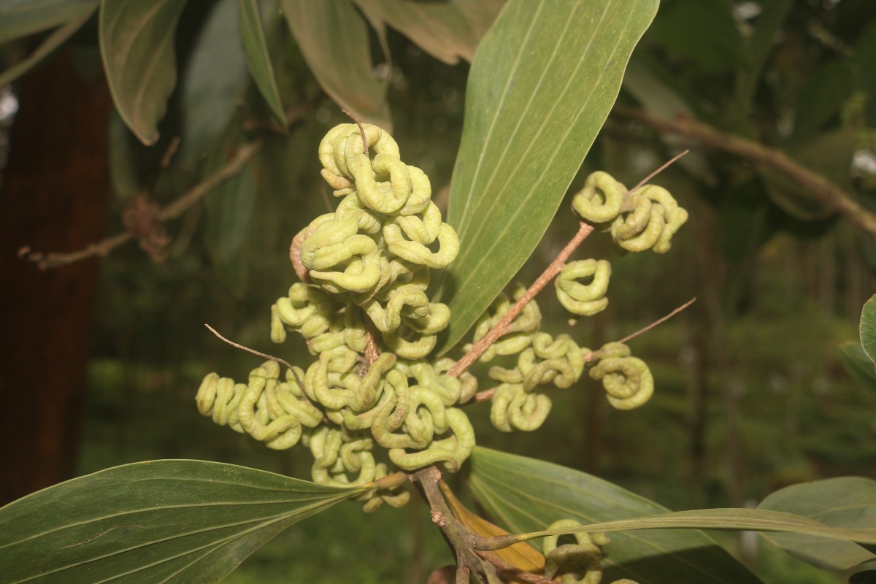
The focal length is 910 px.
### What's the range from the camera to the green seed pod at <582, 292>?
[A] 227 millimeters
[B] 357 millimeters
B

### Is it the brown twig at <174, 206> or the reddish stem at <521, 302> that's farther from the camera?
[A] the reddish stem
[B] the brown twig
B

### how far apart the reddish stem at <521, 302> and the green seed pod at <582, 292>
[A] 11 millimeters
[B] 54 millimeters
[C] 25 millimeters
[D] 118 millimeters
C

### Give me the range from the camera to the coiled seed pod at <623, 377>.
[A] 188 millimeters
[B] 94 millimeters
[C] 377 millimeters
C

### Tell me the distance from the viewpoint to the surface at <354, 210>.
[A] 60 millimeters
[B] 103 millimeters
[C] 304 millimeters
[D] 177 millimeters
C

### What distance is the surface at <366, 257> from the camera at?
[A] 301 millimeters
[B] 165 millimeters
A

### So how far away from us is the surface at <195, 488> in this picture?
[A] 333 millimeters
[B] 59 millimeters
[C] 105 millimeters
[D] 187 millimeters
A

